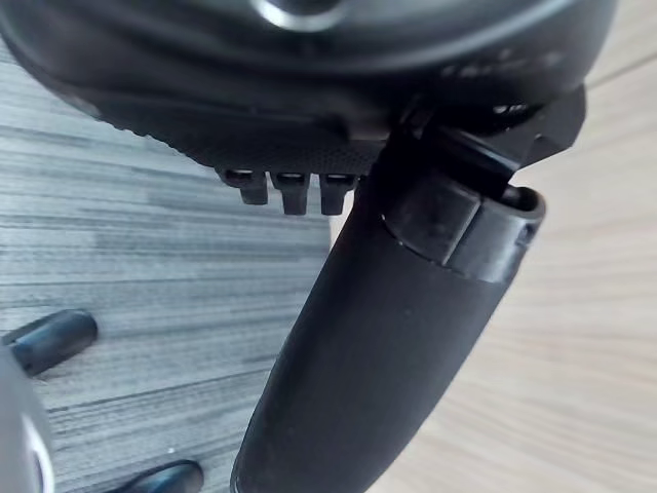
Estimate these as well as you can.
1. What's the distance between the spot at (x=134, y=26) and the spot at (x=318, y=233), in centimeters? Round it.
Roughly 70 centimeters in a straight line.
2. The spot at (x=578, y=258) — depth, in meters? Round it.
Looks like 0.32 meters.
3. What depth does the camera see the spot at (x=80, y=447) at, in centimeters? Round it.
Approximately 47 centimeters.
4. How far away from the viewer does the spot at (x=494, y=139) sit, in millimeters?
Maybe 52 millimeters.
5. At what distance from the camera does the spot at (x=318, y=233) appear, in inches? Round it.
Roughly 29 inches.
